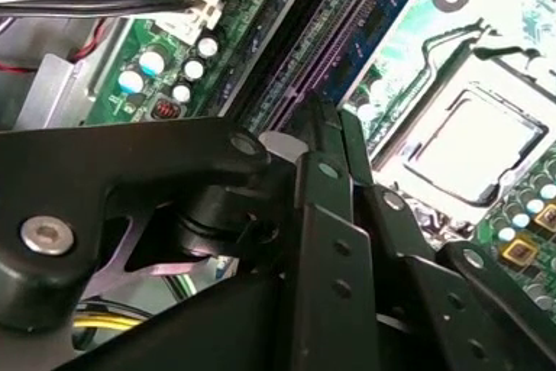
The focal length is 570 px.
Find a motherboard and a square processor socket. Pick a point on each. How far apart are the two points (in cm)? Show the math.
Motherboard: at (532, 44), depth ≈ 18.4 cm
Square processor socket: at (482, 123), depth ≈ 19.3 cm
Offset across the image ≈ 2.8 cm
Depth offset = 19.3 - 18.4 = 0.9 cm
Straight-line distance = sqrt(offset across the image^2 + depth offset^2) = sqrt(2.8^2 + 0.9^2) = 2.9 cm
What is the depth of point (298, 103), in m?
0.190
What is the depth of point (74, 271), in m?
0.070
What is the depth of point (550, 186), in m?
0.204
